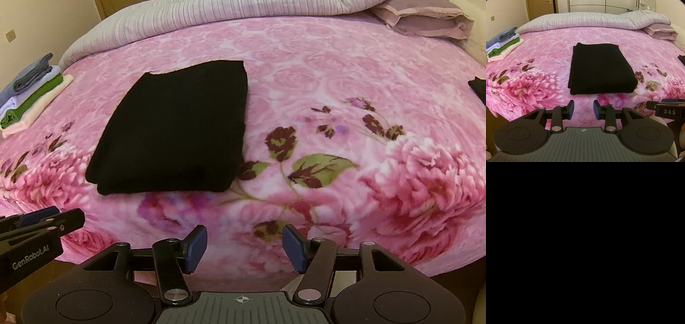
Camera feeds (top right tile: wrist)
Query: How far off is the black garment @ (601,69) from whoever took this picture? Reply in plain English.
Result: It's roughly 279 millimetres from the lens.
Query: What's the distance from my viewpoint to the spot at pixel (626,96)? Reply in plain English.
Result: Around 262 millimetres.
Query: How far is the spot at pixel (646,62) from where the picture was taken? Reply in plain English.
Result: Roughly 384 millimetres.
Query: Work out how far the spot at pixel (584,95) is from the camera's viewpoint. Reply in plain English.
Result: About 268 millimetres.
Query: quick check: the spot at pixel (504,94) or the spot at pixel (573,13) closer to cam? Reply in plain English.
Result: I'd say the spot at pixel (504,94).
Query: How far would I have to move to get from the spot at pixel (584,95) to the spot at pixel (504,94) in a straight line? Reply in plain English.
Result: Around 314 millimetres, point to point.
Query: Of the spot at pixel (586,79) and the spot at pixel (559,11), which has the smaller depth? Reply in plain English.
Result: The spot at pixel (586,79) is nearer.
